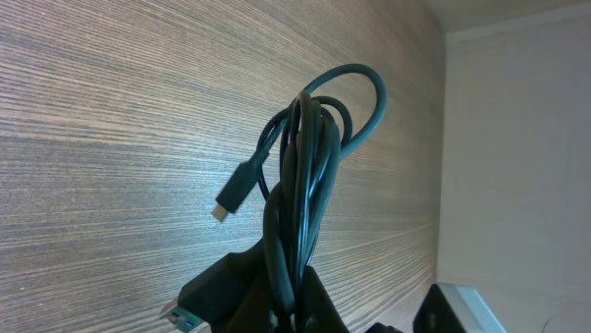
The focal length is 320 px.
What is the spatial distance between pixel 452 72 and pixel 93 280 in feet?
2.99

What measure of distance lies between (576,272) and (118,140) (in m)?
0.89

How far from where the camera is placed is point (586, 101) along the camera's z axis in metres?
0.68

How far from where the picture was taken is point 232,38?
30.0 centimetres

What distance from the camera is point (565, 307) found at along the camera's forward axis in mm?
688

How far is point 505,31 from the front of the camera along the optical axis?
2.567 feet

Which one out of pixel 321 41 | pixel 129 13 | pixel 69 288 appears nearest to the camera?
pixel 69 288

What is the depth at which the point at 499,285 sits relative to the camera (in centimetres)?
76.6

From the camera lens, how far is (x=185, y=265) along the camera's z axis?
26.7 cm

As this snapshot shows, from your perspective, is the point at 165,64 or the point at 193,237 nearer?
the point at 165,64

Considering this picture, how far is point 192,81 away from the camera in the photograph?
269 millimetres

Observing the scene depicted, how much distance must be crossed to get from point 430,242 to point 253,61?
2.233ft

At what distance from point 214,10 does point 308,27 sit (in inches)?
5.64

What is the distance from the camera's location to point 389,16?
22.50 inches

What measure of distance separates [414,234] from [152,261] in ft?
1.96

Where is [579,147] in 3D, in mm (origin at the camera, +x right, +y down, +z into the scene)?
(606, -40, 685)

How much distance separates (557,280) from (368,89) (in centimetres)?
61.5

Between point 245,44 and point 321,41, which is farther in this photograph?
point 321,41

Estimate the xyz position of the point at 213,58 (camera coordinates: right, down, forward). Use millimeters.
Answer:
(-74, -97, 285)

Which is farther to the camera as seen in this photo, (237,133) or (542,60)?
(542,60)

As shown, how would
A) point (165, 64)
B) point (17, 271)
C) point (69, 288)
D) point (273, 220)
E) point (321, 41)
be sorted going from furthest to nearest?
point (321, 41) > point (165, 64) > point (69, 288) > point (17, 271) > point (273, 220)

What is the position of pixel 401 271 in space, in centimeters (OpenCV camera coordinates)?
(21.4, 21.4, 64.8)

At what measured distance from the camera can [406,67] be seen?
2.115ft
